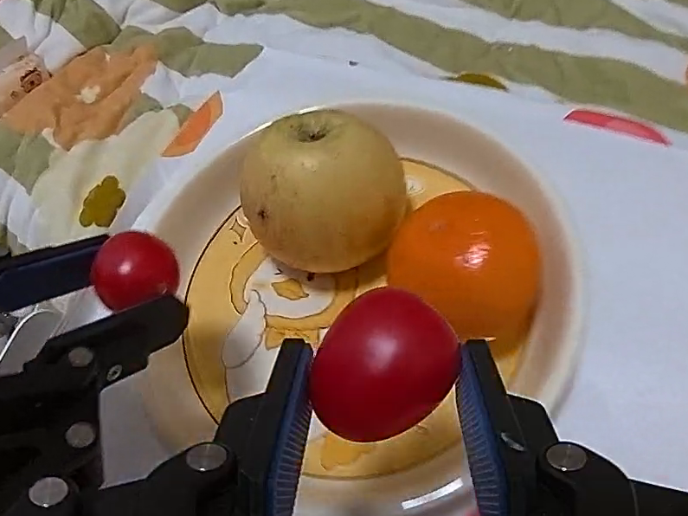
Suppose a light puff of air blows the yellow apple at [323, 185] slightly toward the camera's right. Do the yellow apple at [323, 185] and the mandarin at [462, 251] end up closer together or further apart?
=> closer together
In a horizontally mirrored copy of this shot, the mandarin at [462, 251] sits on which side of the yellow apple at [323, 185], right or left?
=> left
